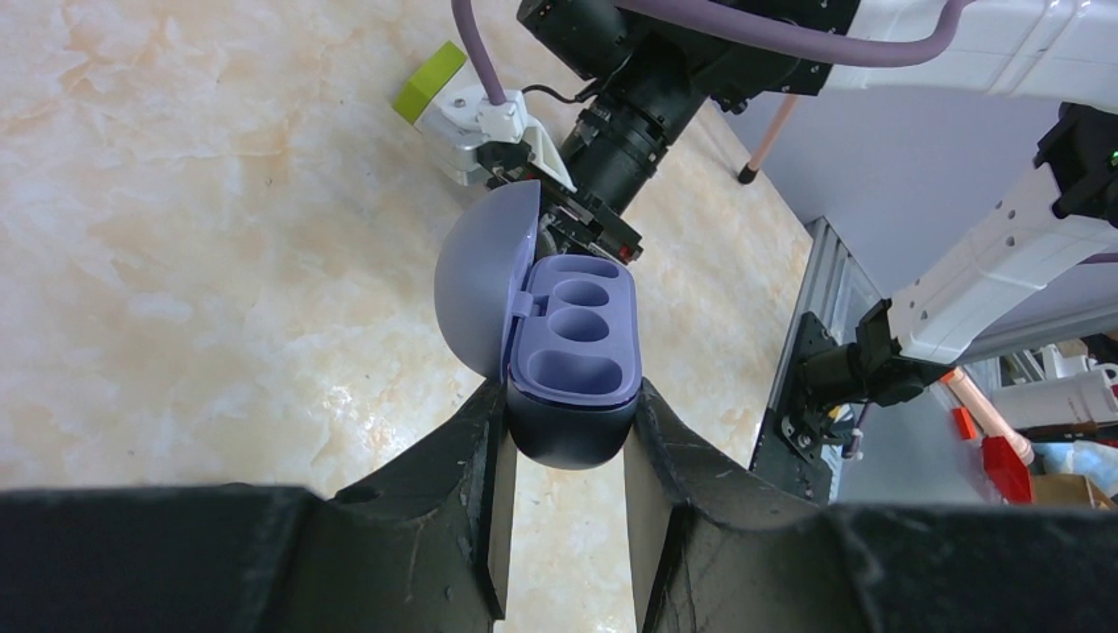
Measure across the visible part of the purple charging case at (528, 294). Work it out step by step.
Physical size ≈ 5.7 cm
Edges: (469, 208), (626, 436)
Size in pixels = √((626 − 469)² + (436 − 208)²) = 277 px
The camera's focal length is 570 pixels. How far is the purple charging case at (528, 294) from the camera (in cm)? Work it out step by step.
Depth = focal length × physical size / size in pixels = 570 × 5.7 / 277 = 11.7 cm
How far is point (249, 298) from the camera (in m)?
0.310
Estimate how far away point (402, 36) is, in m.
0.444
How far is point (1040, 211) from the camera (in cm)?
38.3
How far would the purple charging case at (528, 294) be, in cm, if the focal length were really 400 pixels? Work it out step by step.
Depth = focal length × physical size / size in pixels = 400 × 5.7 / 277 = 8.2 cm
